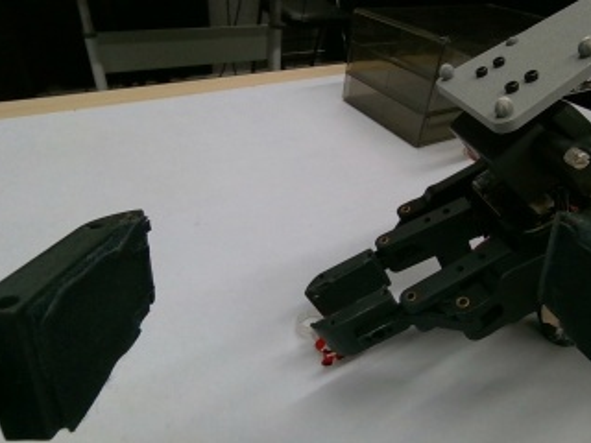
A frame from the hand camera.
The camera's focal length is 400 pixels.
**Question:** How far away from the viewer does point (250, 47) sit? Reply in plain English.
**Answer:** The camera's distance to point (250, 47) comes out to 1.67m.

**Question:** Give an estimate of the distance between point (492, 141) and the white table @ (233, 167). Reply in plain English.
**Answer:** Going straight from point (492, 141) to the white table @ (233, 167) covers 0.24m.

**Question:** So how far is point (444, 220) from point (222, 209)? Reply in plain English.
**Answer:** Going straight from point (444, 220) to point (222, 209) covers 0.17m.

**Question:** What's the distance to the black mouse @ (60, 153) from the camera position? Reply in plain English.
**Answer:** I don't see a black mouse.

